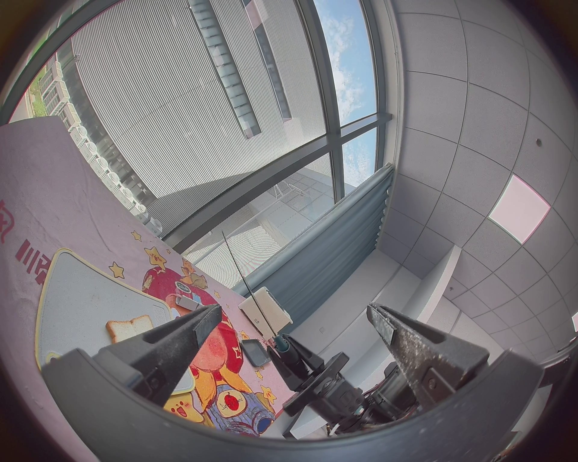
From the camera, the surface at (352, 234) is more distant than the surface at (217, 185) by 91 cm.
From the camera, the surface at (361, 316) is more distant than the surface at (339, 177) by 93 cm.
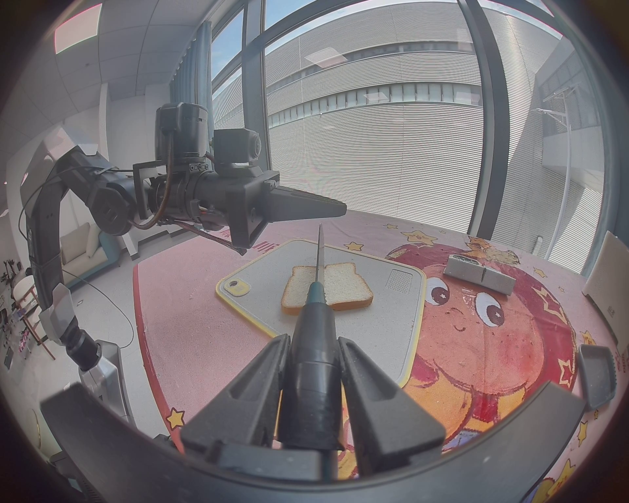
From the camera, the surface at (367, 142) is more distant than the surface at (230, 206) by 66 cm.
